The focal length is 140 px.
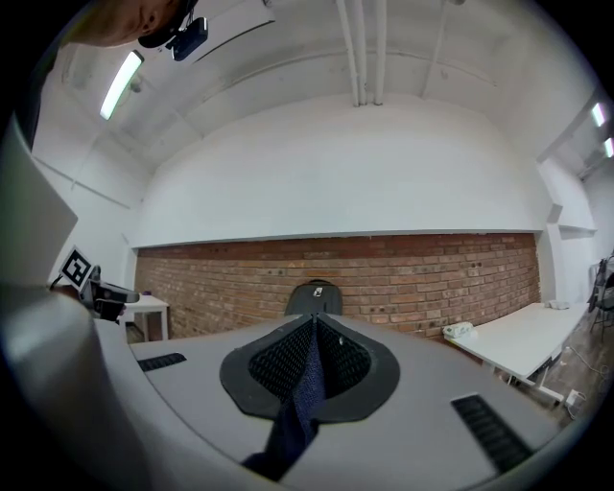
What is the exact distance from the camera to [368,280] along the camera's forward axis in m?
0.843

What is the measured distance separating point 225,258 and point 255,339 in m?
1.261

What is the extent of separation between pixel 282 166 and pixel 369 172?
632 mm

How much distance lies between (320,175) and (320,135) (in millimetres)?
420

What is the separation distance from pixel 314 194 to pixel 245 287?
2.730ft

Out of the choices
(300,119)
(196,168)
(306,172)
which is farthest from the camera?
(196,168)

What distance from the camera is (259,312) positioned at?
36.76 inches

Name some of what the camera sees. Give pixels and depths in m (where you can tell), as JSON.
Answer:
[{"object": "backpack", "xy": [315, 296], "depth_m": 0.763}, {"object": "cloth", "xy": [298, 404]}]

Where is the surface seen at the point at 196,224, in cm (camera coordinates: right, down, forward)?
(-106.6, -17.1, 109.9)

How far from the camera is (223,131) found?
56.02 inches

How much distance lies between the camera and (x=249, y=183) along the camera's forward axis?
1044 mm

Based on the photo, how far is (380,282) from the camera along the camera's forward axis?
2.704 feet

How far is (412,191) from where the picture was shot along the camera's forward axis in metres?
0.767

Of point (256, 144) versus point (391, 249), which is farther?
point (256, 144)

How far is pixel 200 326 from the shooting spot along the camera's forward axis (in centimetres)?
100.2

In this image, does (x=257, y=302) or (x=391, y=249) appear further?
(x=257, y=302)

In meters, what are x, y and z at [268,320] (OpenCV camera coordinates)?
(-0.315, 0.531, 0.906)

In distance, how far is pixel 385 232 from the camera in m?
0.784
